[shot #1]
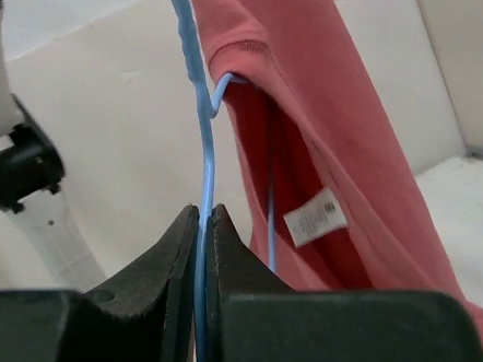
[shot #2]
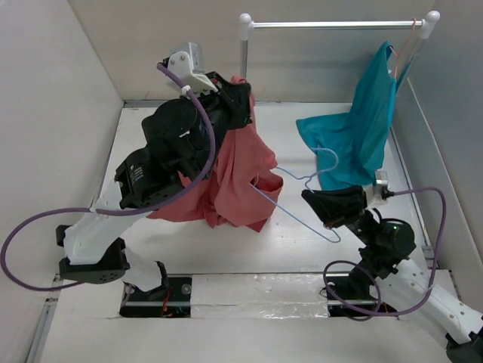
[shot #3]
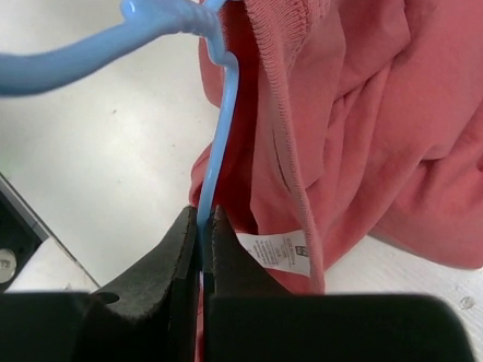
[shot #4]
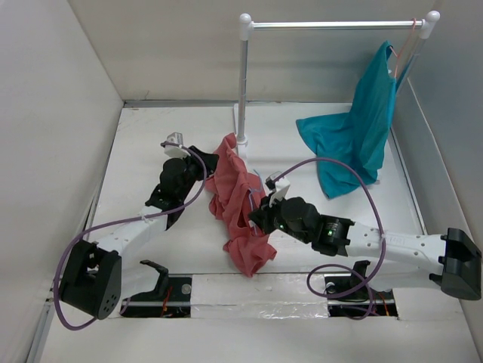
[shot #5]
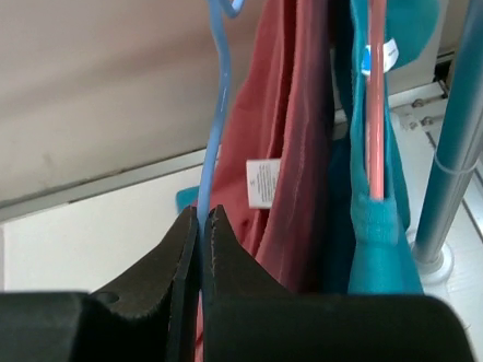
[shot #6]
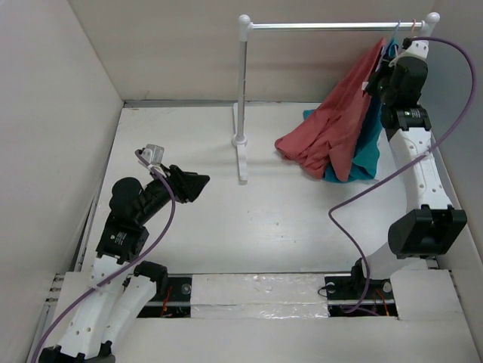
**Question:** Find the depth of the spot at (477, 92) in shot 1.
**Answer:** 35.0 inches.

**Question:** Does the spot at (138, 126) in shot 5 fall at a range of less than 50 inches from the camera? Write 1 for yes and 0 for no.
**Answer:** 1

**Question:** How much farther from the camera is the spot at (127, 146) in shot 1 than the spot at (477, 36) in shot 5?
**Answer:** 25.0 inches.

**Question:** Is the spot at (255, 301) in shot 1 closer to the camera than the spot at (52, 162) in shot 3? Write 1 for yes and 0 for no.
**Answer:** 1

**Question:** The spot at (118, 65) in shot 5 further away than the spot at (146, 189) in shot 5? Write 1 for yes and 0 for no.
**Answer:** 0

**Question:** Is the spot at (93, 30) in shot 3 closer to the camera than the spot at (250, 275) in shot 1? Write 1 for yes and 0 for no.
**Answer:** 0

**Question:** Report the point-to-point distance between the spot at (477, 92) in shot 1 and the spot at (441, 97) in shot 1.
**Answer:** 2.8 inches.

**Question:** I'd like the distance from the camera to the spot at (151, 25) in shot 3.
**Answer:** 2.8 inches.

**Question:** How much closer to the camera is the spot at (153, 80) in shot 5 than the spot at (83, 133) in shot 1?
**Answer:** 10.7 inches.

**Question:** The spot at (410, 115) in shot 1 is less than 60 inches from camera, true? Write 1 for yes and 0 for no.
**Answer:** 1

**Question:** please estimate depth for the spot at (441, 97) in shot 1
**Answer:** 37.0 inches.

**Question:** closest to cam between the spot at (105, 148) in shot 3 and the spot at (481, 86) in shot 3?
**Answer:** The spot at (481, 86) in shot 3.

